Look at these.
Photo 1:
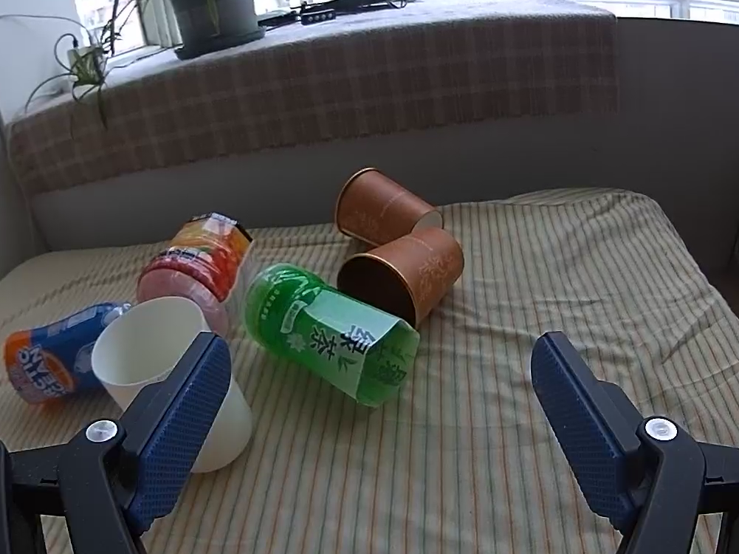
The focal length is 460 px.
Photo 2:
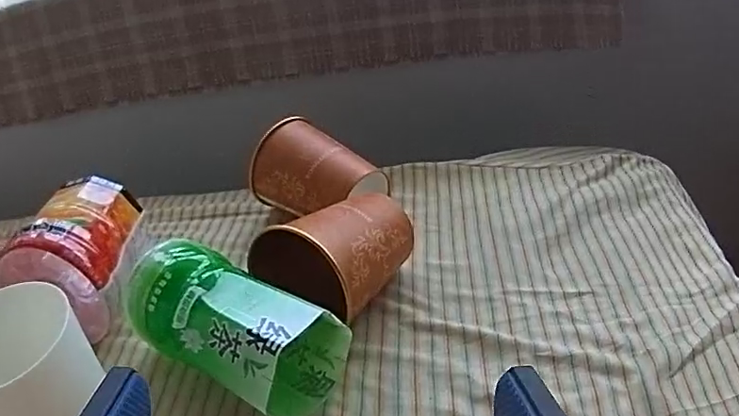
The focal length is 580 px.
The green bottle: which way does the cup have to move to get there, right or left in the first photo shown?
Right.
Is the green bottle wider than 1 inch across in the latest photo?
Yes.
